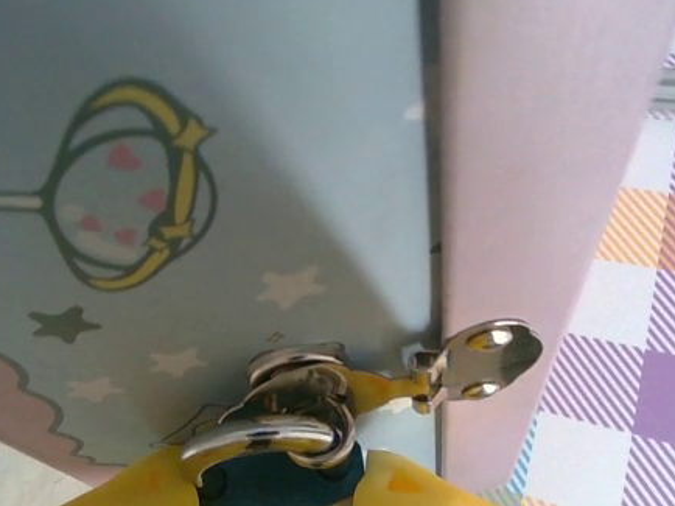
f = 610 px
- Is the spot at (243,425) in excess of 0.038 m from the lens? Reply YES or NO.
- YES
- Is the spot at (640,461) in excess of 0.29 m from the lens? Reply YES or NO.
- YES
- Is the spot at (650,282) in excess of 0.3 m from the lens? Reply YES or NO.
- YES
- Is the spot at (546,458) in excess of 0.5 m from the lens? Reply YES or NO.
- YES
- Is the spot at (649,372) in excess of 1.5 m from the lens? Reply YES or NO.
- NO
